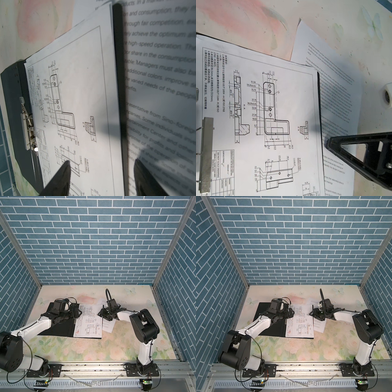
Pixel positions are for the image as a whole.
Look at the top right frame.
Please compare the surface at (362, 25) and the printed-text sheet at (339, 101) and say which is nearer to the camera.
1) the printed-text sheet at (339, 101) 2) the surface at (362, 25)
1)
From where this photo was taken, how far away is the line-drawing sheet at (261, 111)?
1) 11.5 centimeters 2) 21.6 centimeters
2)
Estimate the true distance between the printed-text sheet at (339, 101) and the line-drawing sheet at (261, 111).
1) 9.6 centimeters 2) 20.0 centimeters
2)
Okay, how far behind the surface at (266, 35) does the surface at (381, 33) sit?
1) 116.0 centimeters 2) 34.7 centimeters 3) 63.4 centimeters 4) 18.9 centimeters
2)
Check whether the surface at (219, 142) lies at a greater depth than the surface at (286, 7).
1) Yes 2) No
2)
